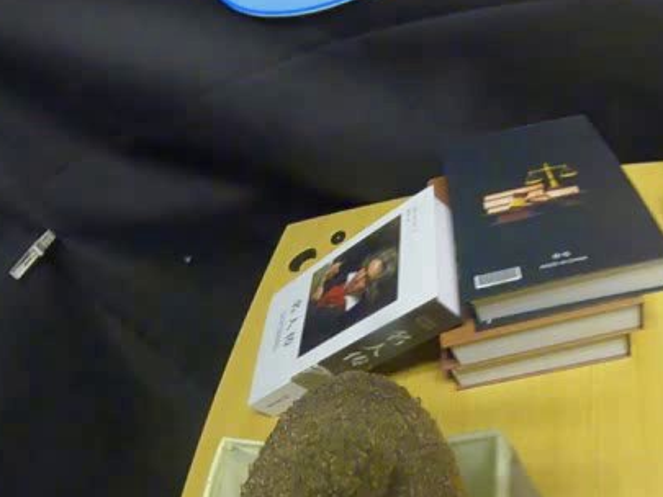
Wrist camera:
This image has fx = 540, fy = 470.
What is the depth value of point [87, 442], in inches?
approximately 31.8 inches
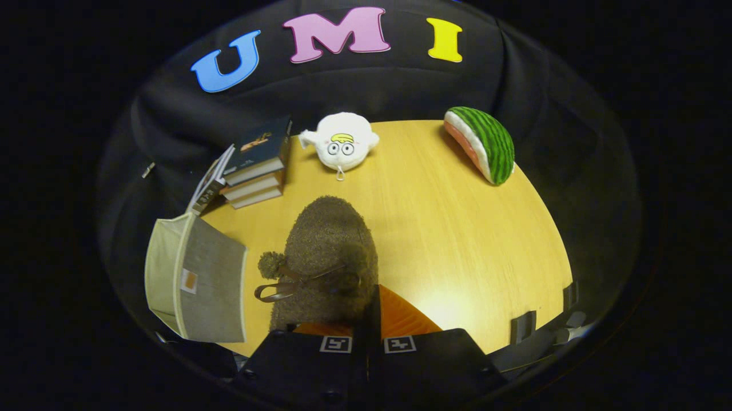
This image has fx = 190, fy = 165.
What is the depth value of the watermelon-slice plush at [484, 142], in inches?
approximately 12.9 inches
